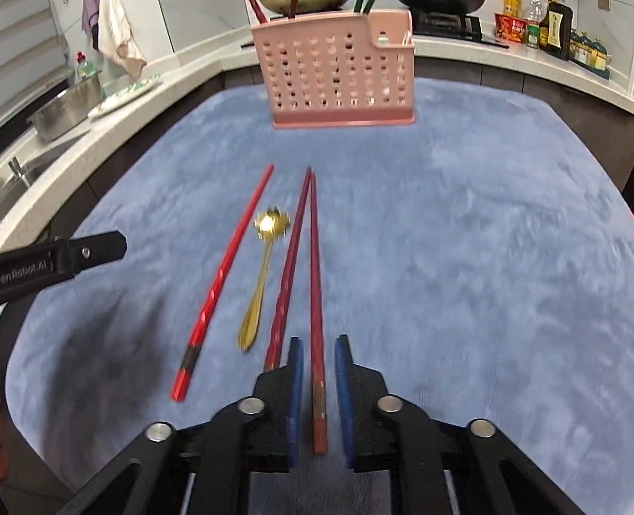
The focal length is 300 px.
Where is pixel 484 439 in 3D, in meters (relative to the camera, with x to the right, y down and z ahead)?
(0.043, 0.045, 0.058)

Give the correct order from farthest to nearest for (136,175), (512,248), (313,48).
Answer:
(136,175) → (313,48) → (512,248)

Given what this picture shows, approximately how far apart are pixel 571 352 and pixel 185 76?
79.2cm

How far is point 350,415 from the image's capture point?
0.076 metres

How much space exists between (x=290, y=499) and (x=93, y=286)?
261 millimetres

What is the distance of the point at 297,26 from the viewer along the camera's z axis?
26.1 cm

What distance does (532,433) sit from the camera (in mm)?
115

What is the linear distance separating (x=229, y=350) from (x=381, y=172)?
21.0 cm

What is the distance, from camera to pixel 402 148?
306mm

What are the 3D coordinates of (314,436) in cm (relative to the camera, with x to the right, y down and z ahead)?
(-0.2, 9.4, 13.9)

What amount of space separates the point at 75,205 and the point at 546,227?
23.87 inches

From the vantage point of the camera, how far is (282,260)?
0.224m

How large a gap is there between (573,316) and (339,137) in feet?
0.983

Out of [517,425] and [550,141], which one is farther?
[550,141]

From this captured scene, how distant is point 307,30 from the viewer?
0.866 feet

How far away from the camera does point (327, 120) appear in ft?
1.166

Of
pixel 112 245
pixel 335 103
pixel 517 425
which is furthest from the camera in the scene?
pixel 335 103

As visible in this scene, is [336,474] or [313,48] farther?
[313,48]

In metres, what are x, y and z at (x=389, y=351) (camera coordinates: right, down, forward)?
(0.043, 0.055, 0.168)

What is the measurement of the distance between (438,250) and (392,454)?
173mm

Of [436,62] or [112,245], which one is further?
[436,62]

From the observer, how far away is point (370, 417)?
0.244 ft

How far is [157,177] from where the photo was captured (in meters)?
0.351
